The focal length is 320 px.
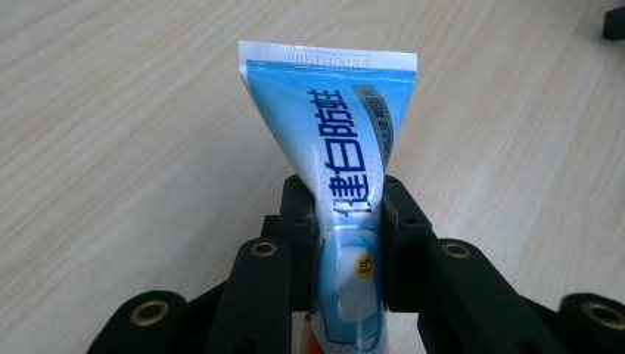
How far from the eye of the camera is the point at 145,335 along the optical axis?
0.052 m

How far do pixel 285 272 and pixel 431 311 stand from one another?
0.113ft

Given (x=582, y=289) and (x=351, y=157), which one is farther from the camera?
(x=582, y=289)

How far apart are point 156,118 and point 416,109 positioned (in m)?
0.134

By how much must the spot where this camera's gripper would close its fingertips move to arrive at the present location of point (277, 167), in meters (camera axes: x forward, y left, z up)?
(0.041, 0.027, 0.011)

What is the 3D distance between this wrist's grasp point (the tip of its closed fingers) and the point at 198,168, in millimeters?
73

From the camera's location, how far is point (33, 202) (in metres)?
0.133

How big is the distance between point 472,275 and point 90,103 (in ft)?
0.560

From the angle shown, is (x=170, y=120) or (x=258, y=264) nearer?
(x=258, y=264)

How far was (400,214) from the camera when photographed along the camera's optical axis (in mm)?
78

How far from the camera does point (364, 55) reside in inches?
3.73

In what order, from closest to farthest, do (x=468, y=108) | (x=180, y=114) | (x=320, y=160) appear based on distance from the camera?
(x=320, y=160), (x=180, y=114), (x=468, y=108)

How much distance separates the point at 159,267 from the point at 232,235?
0.032m

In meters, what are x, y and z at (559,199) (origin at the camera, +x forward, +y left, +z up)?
(0.170, -0.133, -0.013)

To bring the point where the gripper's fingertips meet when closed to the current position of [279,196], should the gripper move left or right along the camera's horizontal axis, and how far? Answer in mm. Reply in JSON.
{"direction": "left", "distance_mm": 25}

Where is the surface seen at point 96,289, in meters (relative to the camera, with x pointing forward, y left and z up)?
(0.125, 0.085, -0.045)

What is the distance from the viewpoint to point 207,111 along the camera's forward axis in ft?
0.516

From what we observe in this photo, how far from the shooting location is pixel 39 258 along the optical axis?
0.126m

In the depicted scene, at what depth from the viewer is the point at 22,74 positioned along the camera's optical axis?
150mm

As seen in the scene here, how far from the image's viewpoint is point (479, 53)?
0.198 meters

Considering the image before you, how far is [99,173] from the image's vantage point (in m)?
0.140

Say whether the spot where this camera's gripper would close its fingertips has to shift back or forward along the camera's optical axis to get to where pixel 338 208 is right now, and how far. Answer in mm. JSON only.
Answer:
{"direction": "back", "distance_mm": 30}

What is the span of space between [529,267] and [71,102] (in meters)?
0.234

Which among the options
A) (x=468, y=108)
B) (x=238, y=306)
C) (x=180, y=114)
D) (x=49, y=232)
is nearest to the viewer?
(x=238, y=306)

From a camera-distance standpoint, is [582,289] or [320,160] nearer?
[320,160]

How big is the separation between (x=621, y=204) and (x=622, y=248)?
0.083 feet

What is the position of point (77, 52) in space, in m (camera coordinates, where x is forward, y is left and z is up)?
(0.158, 0.117, 0.062)
